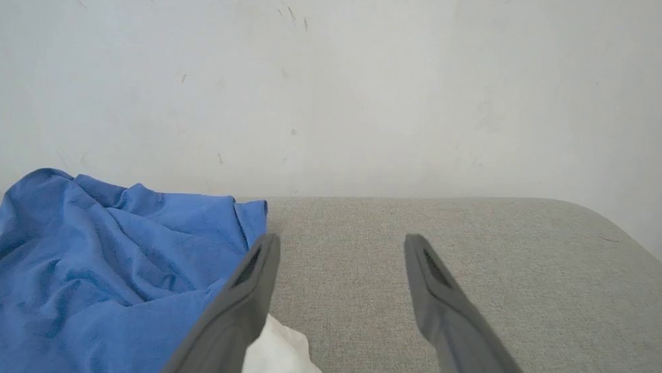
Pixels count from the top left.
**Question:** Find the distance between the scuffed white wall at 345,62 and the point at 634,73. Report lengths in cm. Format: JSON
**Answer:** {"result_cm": 43.0}

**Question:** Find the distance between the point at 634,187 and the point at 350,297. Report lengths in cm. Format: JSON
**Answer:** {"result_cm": 61.8}

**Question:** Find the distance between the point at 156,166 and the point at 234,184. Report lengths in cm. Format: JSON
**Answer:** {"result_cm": 12.8}

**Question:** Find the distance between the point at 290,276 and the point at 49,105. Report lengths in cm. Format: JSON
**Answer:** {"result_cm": 48.3}

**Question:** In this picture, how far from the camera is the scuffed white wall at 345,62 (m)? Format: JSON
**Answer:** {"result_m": 0.464}

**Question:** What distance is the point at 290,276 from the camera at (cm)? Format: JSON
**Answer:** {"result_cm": 28.9}

